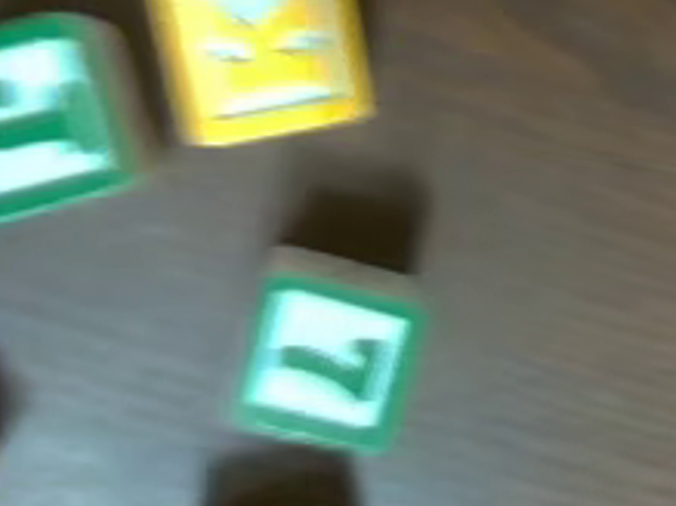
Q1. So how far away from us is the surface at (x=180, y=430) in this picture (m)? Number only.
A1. 0.218

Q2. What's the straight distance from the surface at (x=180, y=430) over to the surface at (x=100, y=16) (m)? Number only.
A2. 0.084

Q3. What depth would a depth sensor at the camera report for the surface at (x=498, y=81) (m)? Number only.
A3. 0.208

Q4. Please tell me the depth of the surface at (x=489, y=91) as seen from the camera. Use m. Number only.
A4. 0.208

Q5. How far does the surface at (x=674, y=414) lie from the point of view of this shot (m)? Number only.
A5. 0.220

